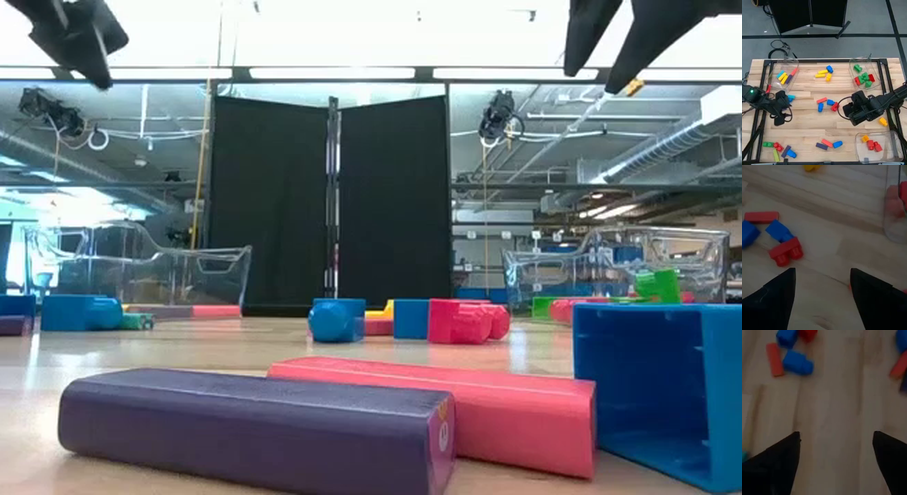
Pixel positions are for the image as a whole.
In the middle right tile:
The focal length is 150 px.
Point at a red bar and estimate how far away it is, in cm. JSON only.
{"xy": [761, 217], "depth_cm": 33.0}
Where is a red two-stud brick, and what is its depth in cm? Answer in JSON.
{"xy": [784, 251], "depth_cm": 28.8}
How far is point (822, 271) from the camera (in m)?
0.30
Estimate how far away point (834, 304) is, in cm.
28.7
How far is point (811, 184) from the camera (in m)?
0.36
